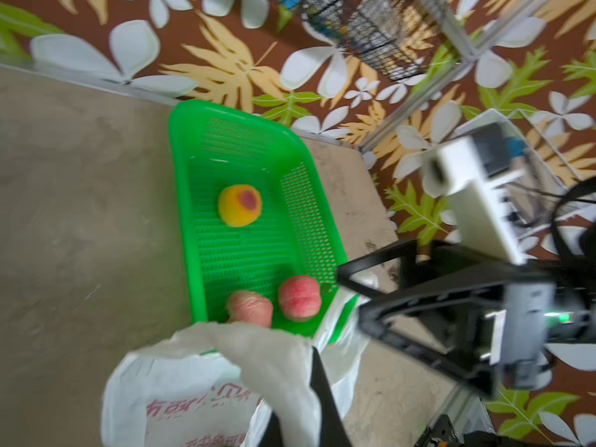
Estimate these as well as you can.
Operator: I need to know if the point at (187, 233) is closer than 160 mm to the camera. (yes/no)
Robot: No
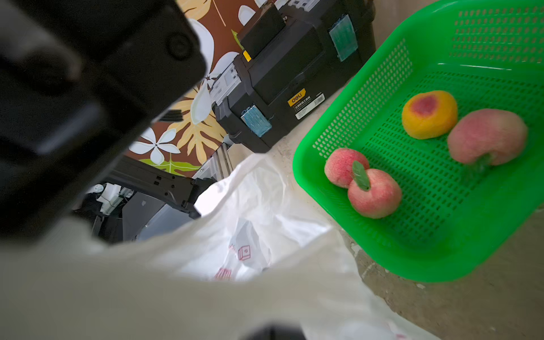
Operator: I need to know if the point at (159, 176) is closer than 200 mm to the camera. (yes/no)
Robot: No
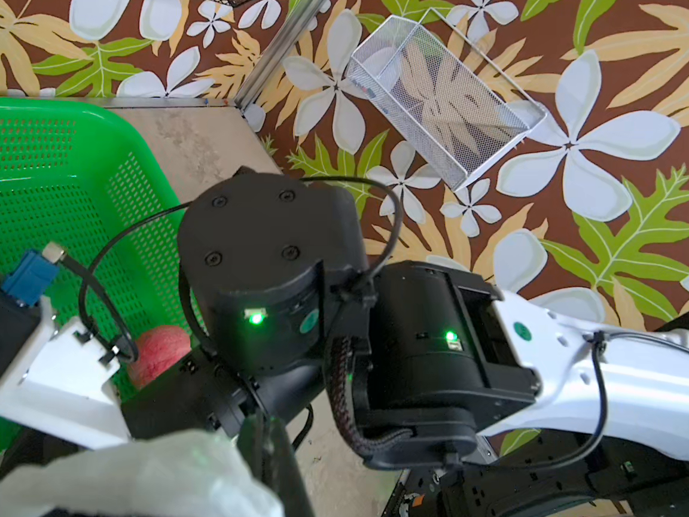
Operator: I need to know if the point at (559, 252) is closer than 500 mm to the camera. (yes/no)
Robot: No
